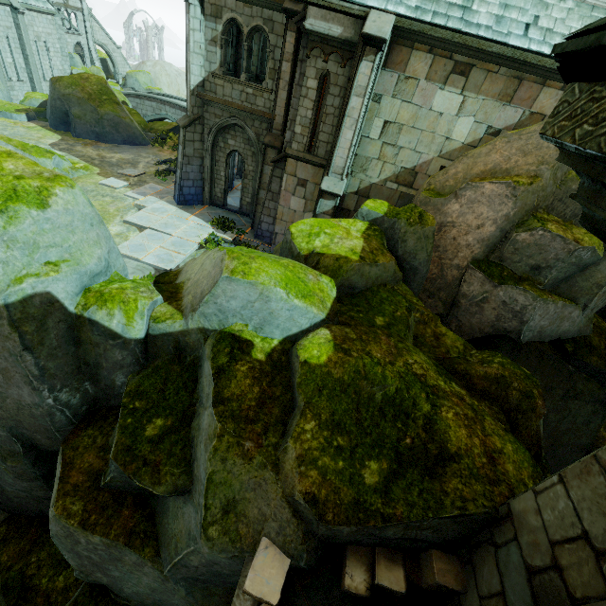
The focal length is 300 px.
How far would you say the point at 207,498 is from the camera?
11.5 ft

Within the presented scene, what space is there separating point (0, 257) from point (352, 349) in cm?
465

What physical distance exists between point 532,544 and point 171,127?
31.5 metres

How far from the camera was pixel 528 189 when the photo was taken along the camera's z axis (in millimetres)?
7574

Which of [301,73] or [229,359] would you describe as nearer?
[229,359]

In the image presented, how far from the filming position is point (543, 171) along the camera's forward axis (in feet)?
25.0

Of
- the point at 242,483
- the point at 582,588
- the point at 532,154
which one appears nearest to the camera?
the point at 582,588

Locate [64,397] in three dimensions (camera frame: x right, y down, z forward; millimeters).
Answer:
(-3641, 1441, 4633)

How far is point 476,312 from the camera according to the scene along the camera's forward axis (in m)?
8.33

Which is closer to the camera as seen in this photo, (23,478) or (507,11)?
(23,478)

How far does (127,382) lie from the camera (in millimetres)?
4832

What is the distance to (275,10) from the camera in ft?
35.3

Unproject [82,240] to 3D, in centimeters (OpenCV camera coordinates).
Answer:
(-339, -97, 466)

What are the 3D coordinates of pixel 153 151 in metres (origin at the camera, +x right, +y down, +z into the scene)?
(-10.76, -10.96, 21.86)

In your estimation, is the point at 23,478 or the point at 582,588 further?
the point at 23,478

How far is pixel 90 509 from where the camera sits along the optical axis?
411 cm

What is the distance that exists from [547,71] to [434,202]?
4.65 metres

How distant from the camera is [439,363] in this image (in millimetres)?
5664

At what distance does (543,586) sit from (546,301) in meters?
6.82

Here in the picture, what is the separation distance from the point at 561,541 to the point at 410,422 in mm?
1652

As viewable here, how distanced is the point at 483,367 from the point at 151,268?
1087 cm

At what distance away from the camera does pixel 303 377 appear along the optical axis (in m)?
4.02

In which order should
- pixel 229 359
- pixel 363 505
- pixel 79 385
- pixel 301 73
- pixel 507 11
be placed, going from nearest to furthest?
pixel 363 505 → pixel 229 359 → pixel 79 385 → pixel 507 11 → pixel 301 73
